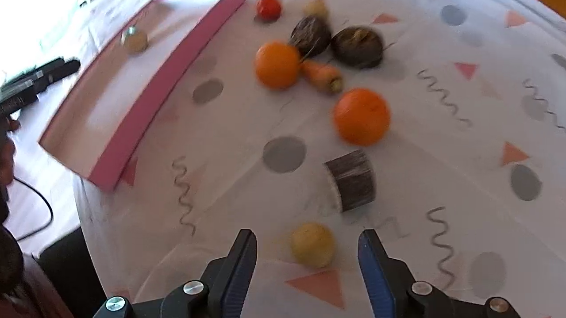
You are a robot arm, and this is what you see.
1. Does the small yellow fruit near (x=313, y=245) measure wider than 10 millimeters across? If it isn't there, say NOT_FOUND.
Yes.
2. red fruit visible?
Yes.
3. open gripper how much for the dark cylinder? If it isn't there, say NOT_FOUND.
I'd estimate 24 millimeters.
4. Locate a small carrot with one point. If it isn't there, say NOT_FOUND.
(x=324, y=76)
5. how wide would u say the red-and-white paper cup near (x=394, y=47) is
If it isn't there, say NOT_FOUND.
NOT_FOUND
